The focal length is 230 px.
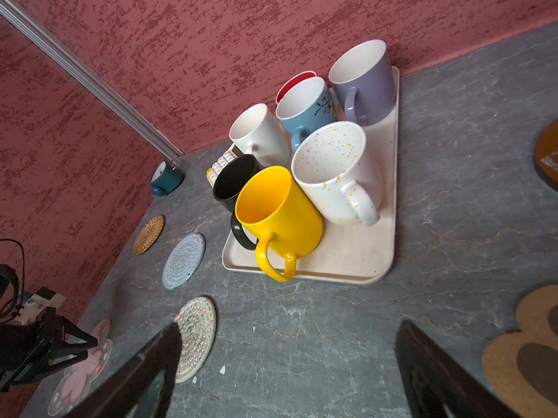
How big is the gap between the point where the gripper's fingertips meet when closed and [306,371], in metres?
0.19

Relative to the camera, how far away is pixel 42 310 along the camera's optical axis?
17.01 inches

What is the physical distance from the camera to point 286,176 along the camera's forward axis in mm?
281

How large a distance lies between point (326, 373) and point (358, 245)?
5.20 inches

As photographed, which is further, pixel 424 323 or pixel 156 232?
pixel 156 232

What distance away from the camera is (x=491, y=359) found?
0.18m

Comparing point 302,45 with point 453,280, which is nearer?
point 453,280

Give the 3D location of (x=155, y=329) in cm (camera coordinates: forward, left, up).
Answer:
(41.8, 21.4, -19.5)

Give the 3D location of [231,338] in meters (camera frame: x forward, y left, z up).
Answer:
(0.320, 0.063, -0.162)

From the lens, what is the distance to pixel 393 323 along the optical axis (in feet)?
0.75

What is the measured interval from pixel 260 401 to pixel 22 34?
2.986ft

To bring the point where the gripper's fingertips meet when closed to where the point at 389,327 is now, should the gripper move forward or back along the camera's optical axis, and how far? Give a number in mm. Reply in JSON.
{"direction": "forward", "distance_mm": 131}

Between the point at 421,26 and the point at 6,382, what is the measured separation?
0.81 metres

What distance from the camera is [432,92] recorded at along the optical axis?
0.35 metres

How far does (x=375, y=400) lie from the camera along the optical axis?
20.6 cm

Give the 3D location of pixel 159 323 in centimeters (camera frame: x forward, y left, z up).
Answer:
(41.9, 20.8, -18.6)

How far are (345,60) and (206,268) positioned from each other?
1.332 ft

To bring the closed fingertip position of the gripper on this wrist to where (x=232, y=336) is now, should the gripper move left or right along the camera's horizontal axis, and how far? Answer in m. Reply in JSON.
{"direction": "left", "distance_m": 0.064}

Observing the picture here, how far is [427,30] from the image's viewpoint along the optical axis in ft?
1.20

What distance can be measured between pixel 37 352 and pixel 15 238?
1.093 feet

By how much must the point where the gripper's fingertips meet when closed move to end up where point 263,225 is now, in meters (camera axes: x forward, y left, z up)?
(0.159, 0.018, 0.032)

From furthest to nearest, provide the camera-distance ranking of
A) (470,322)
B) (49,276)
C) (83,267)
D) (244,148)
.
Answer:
(83,267) → (49,276) → (244,148) → (470,322)

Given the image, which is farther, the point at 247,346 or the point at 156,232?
the point at 156,232

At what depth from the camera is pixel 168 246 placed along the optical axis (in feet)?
1.78

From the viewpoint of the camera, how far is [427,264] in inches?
9.30

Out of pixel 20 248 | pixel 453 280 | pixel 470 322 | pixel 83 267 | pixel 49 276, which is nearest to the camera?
pixel 470 322

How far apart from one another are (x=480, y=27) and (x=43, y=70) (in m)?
0.95
